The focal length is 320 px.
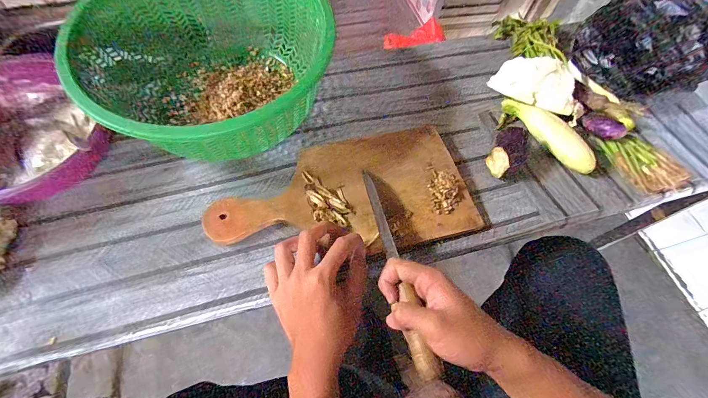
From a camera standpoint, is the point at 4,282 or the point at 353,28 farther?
the point at 353,28

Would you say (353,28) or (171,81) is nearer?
(171,81)

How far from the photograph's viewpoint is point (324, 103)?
1.691ft

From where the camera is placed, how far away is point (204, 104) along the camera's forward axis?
482 mm

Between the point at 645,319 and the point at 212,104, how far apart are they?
152.0 cm

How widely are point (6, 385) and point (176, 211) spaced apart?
3.321 ft

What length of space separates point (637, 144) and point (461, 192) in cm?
28.9

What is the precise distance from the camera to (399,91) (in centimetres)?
54.7

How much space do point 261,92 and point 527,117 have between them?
42.2cm

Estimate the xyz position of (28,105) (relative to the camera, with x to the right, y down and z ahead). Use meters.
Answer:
(-0.478, -0.137, 0.464)

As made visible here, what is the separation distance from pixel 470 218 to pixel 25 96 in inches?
25.77

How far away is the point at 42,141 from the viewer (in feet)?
1.453

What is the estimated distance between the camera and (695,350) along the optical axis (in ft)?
3.504

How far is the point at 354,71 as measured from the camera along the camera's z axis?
557 millimetres

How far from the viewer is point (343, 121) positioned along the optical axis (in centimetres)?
50.7

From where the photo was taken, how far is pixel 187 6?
0.497 metres

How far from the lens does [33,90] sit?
46.3 cm

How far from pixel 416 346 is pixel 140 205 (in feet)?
1.282

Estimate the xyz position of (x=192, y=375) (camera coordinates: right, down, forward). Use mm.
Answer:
(-505, 554, 989)

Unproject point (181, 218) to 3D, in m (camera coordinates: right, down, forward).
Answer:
(-0.229, 0.026, 0.420)

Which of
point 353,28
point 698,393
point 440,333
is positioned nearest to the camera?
point 440,333

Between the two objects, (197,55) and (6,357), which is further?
(197,55)

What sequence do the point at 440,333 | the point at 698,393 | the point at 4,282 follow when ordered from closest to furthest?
the point at 440,333
the point at 4,282
the point at 698,393
